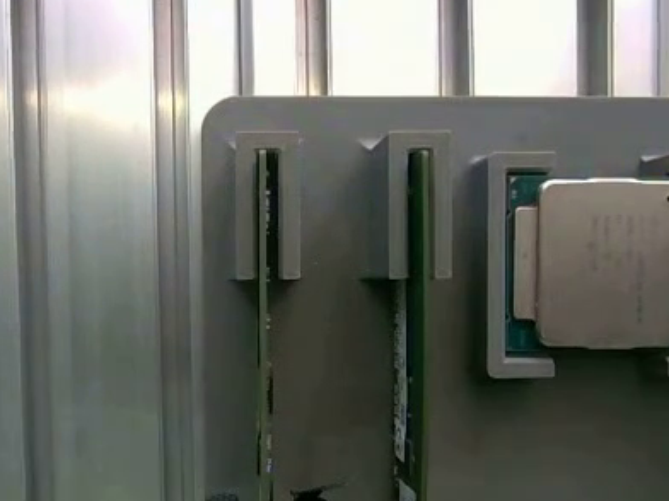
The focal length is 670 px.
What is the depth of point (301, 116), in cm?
18.2
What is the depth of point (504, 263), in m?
0.171
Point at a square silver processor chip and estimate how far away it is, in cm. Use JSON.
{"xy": [611, 234], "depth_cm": 16.8}
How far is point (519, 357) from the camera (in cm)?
17.4
